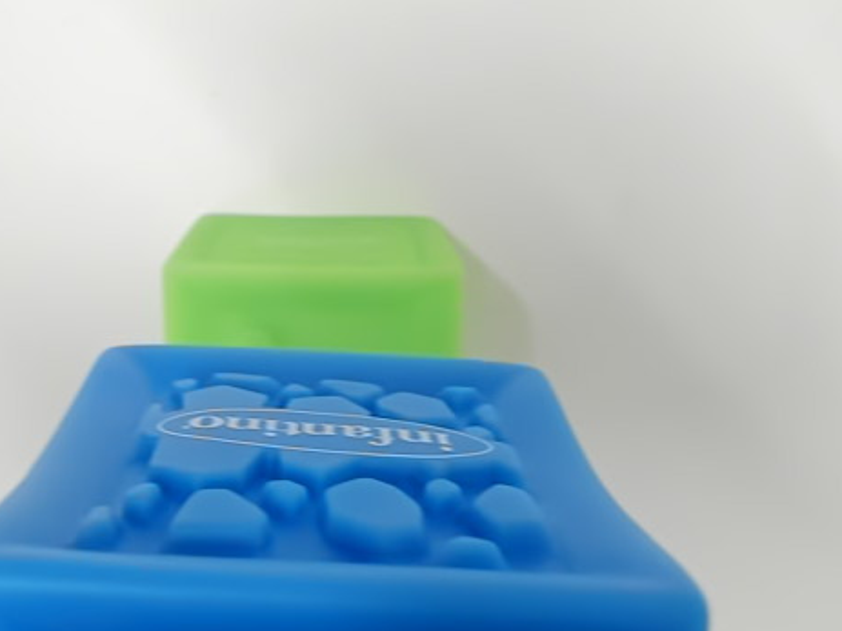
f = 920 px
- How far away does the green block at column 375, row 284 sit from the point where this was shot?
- 16.2 centimeters
